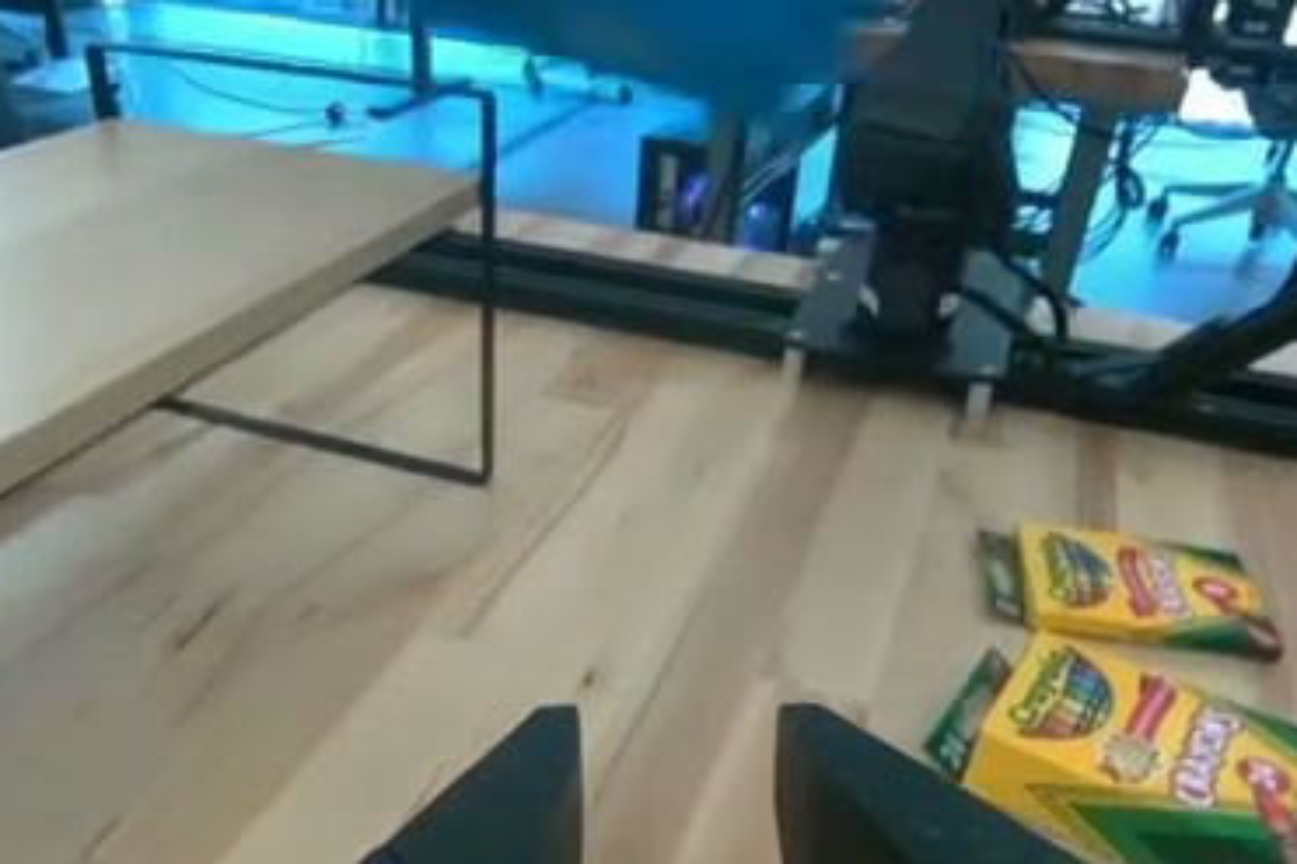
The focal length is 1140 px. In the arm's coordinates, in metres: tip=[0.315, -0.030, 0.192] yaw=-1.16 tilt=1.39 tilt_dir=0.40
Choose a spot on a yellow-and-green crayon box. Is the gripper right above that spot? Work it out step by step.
Yellow-and-green crayon box: pixel (1148, 771)
Spot straight below the gripper: below the image
Gap right in the image ≈ 0.180 m
Gap up in the image ≈ 0.191 m
Image right, in the arm's axes = (cos(yaw), sin(yaw)) = (cos(-1.16), sin(-1.16)) = (0.399, -0.917)
Image up, in the arm's axes = (-sin(yaw), cos(yaw)) = (0.917, 0.399)
Move = gap right · image right + gap up · image up = 0.180 · (0.399, -0.917) + 0.191 · (0.917, 0.399) = (0.247, -0.089) m
Target = tip + move = (0.315, -0.030) + (0.247, -0.089) = (0.562, -0.119) m
Length of the move = √(0.247² + (-0.089)²) = 0.263 m
Lined up (within 0.02 m)? 0.263 ≥ 0.02, so no
